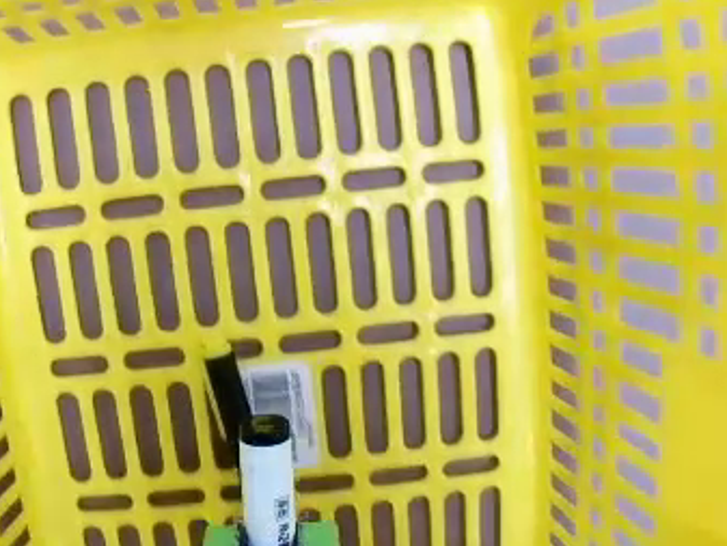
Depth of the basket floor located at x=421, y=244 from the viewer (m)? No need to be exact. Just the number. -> 0.27
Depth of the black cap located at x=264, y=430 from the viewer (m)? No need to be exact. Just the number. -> 0.14
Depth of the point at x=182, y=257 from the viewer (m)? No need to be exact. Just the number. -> 0.26
